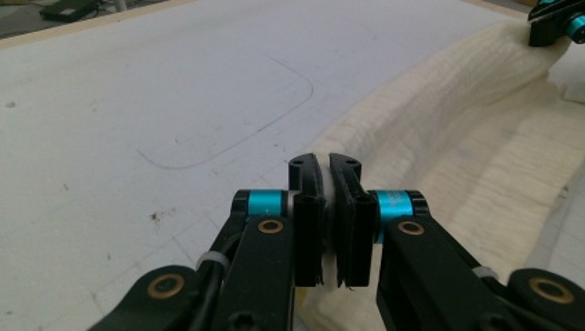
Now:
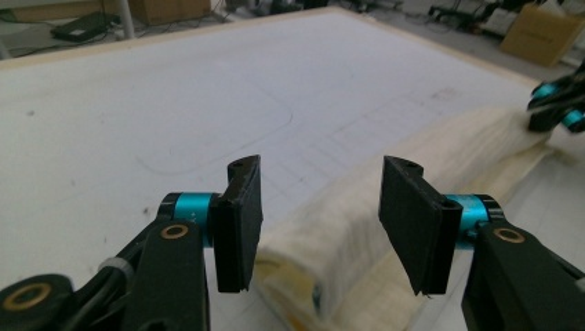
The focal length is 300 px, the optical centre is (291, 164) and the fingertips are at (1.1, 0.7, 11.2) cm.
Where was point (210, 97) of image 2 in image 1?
[216, 72]
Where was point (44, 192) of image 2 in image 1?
[33, 200]
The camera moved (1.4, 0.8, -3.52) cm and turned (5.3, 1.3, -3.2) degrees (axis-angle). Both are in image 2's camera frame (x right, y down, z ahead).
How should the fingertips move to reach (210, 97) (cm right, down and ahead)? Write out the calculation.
Same point in image 1: (216, 72)
Lens distortion: small
Corrected for the turn = (216, 72) rotated by (-5.3, -1.3, 3.2) degrees = (215, 97)
Shift in x = 215 − 210 = 5 px, too small to triangulate
Depth ≈ 29.5 cm
Right of the camera = (x − centre x) × depth / focal length = (210 − 291) × 29.5 / 300 = -8.0 cm
Down from the camera = (y − centre y) × depth / focal length = (97 − 164) × 29.5 / 300 = -6.6 cm
Offset = (right, down, depth) − fingertips = (-8.0, -6.6, 29.5) − (1.1, 0.7, 11.2) = (-9.1, -7.3, 18.3) cm
Between the fingers? no
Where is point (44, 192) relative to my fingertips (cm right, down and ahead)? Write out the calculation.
Same point in image 1: (33, 200)
Lens distortion: small
Corrected for the turn = (33, 200) rotated by (-5.3, -1.3, 3.2) degrees = (15, 214)
Shift in x = 15 − 44 = -29 px
Pixels from centre = 15 − 291 = -276 px
Depth = (focal length × move right − pixels from centre × move ahead) / shift = (300 × 1.4 − (-276) × (-3.52)) / (-29) = (420 − 971.52) / (-29) = -551.52 / (-29) = 19.0 cm
Right of the camera ≈ -15.8 cm
Down from the camera ≈ 1.8 cm
Offset = (right, down, depth) − fingertips = (-15.8, 1.8, 19.0) − (1.1, 0.7, 11.2) = (-16.9, 1.1, 7.8) cm
Between the fingers? no
